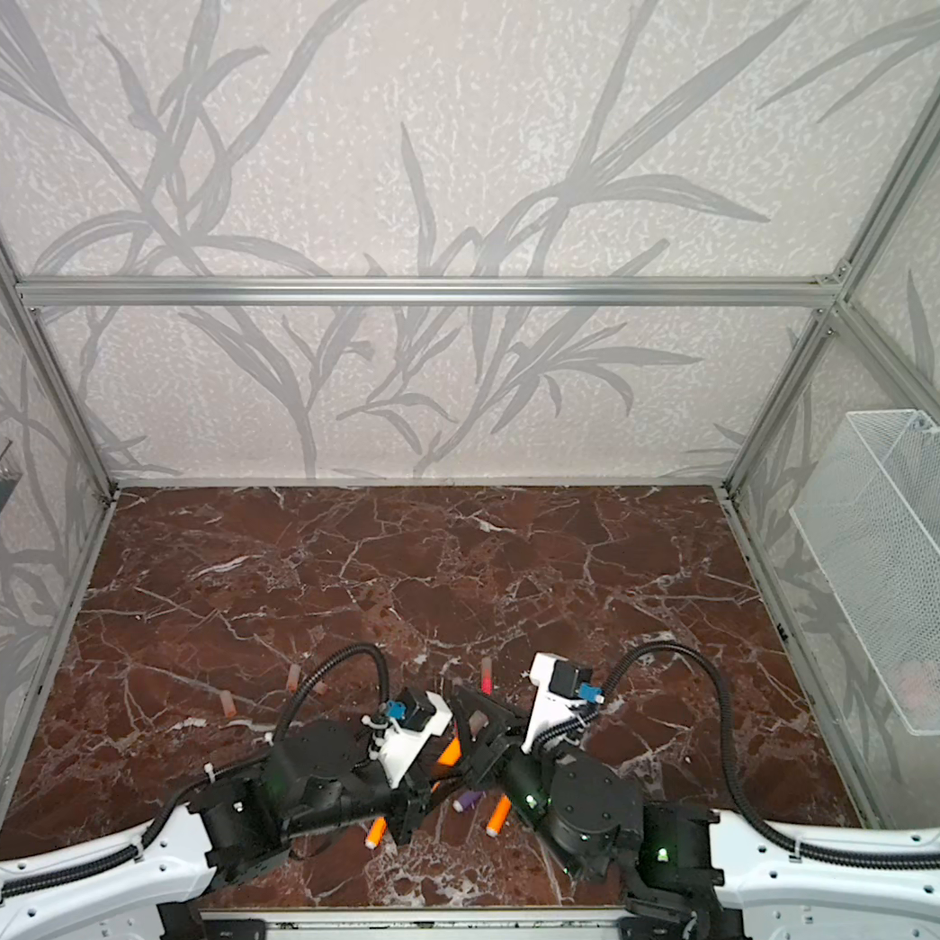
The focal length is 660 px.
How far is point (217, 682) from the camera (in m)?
0.982
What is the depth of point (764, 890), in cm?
50.8
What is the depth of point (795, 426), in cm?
111.6
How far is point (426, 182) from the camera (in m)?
0.875
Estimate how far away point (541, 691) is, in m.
0.610
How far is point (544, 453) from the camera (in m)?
1.242
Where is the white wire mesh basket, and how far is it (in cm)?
(938, 634), 79.3 cm
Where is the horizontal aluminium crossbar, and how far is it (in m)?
(25, 290), 0.954 m
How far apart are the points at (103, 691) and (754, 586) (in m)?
1.040
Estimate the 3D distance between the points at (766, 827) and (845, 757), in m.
0.561
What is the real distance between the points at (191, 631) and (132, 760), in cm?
21.3
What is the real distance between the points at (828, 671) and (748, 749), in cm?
23.3
